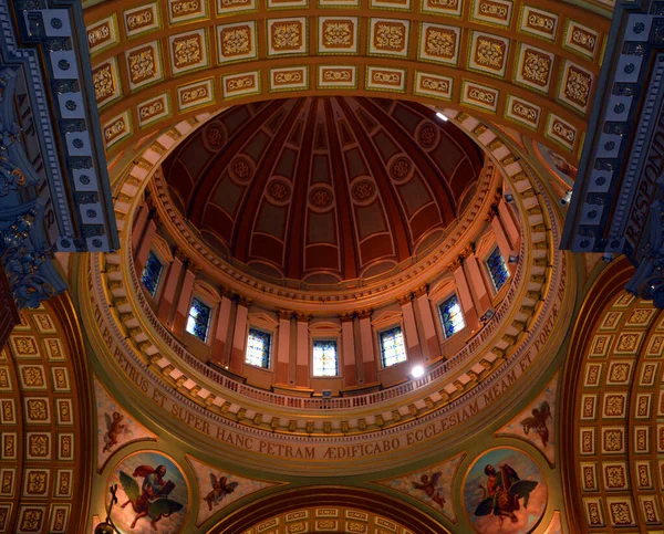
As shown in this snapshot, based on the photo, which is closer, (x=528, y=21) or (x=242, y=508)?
(x=528, y=21)

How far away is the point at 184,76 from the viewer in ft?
47.1

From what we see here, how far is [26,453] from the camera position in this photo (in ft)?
65.8

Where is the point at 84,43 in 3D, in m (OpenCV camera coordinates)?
(-3.59, -3.25, 10.91)

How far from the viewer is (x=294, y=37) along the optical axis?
14.5 metres

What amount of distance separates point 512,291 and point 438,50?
32.7 feet

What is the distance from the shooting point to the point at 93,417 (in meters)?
20.3

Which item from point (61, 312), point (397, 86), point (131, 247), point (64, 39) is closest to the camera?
point (64, 39)

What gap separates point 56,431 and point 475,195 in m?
16.2

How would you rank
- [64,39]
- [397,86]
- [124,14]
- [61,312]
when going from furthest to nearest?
[61,312] → [397,86] → [124,14] → [64,39]

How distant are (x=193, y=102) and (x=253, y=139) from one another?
17928 millimetres

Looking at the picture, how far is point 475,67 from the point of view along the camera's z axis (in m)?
14.5

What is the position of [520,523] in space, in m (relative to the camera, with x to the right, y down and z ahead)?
(5.46, 7.42, 21.72)

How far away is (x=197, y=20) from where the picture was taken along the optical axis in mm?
13672

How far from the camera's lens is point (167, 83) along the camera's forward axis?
14188 mm

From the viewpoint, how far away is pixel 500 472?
22.3 meters

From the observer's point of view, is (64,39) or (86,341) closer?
(64,39)

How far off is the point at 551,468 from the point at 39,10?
1757 centimetres

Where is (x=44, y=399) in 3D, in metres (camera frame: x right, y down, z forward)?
(-7.58, 3.51, 19.83)

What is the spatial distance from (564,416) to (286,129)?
18.3 meters

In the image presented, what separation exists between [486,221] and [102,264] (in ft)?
43.7

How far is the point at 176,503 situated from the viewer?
873 inches

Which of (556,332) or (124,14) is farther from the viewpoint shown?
(556,332)
